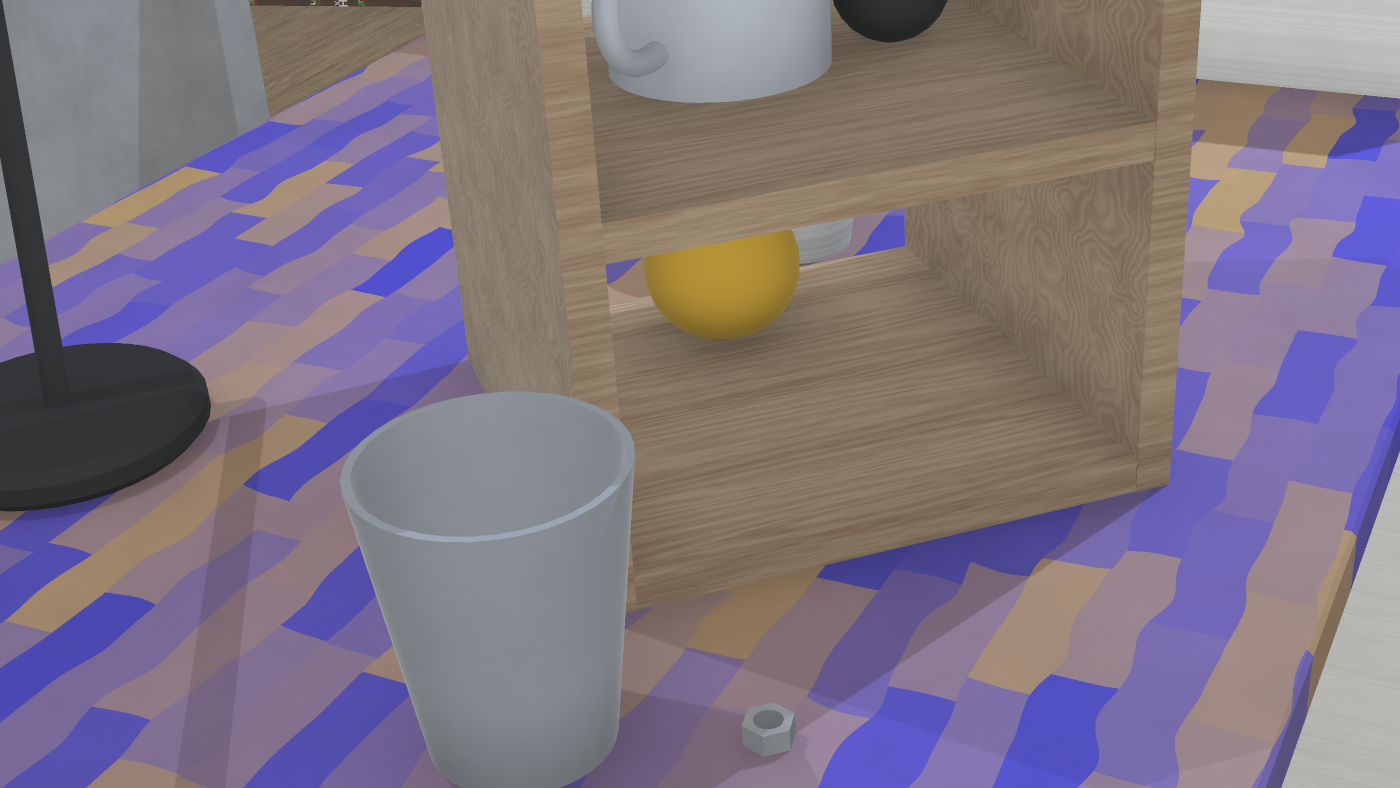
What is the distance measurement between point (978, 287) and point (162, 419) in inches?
14.36

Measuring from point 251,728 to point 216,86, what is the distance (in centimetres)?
93.6

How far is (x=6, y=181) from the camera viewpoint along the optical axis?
0.809 meters

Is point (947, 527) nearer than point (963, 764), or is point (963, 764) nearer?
point (963, 764)

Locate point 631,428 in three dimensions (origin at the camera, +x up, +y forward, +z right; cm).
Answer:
(-1.4, 79.4, -2.9)

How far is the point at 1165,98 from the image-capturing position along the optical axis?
2.224 ft

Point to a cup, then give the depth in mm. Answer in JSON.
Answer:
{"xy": [508, 601], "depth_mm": 568}

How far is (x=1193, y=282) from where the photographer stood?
0.918 meters

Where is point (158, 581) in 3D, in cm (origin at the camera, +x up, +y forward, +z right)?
(-7.3, 74.1, -21.0)

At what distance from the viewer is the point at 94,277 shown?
100.2cm

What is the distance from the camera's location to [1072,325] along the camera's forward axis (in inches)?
30.68

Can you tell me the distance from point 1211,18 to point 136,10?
30.21 inches

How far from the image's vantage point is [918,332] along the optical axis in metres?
0.856

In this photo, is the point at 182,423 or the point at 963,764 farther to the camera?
the point at 182,423

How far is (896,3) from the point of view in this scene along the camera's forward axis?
74.8cm

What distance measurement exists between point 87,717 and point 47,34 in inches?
31.16

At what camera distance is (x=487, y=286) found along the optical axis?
0.793m

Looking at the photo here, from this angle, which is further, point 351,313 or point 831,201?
point 351,313
